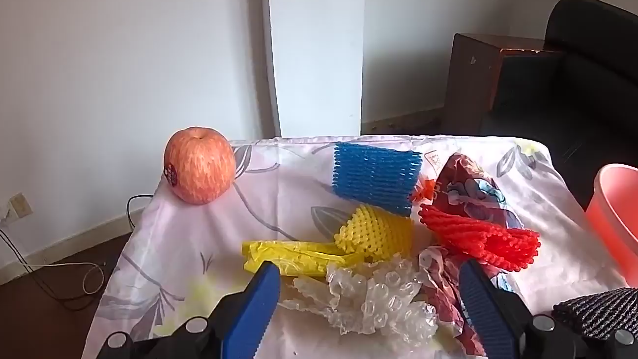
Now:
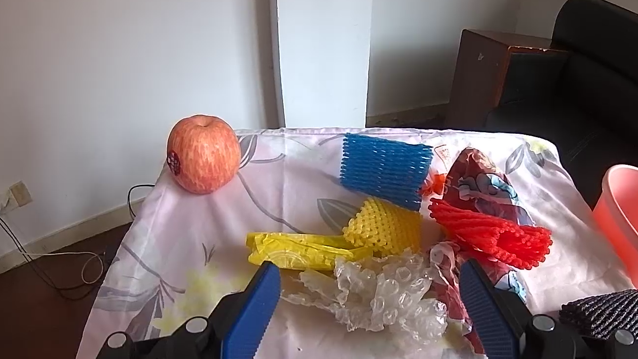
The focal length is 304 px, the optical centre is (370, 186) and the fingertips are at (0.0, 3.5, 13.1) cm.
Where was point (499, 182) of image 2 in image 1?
[487, 186]
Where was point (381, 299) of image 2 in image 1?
[371, 303]
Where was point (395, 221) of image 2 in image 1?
[386, 227]
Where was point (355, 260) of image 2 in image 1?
[347, 266]
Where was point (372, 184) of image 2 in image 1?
[364, 191]
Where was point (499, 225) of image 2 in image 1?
[487, 229]
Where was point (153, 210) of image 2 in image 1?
[152, 221]
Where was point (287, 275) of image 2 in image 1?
[283, 280]
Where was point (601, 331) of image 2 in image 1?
[592, 330]
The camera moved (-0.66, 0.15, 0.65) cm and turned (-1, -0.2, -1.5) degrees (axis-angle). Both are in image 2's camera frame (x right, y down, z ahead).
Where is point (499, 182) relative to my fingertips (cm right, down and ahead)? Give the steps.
Same point in image 1: (487, 186)
Lens distortion: too large to triangulate
Estimated depth ≈ 21.6 cm
Right of the camera ≈ 9.8 cm
Down from the camera ≈ -0.3 cm
Offset = (right, down, depth) - fingertips = (9.8, -0.3, 21.6) - (0.0, 3.5, 13.1) = (9.8, -3.8, 8.5) cm
Is that point where the fingertips would close? no
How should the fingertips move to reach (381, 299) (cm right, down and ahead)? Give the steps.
Same point in image 1: (371, 303)
Lens distortion: small
Without the rotation = (371, 303) rotated by (1, 0.2, 1.5) degrees = (369, 297)
Shift in x = 369 - 381 = -12 px
Pixels from centre = 369 - 370 = -1 px
Depth = (focal length * move right - pixels from centre * move ahead) / shift = (304 * (-0.66) - (-1) * 0.65) / (-12) = (-200.64 - (-0.65)) / (-12) = -199.99 / (-12) = 16.7 cm
Right of the camera ≈ 0.6 cm
Down from the camera ≈ 6.5 cm
Offset = (right, down, depth) - fingertips = (0.6, 6.5, 16.7) - (0.0, 3.5, 13.1) = (0.6, 3.0, 3.6) cm
Is that point where the fingertips would close? no
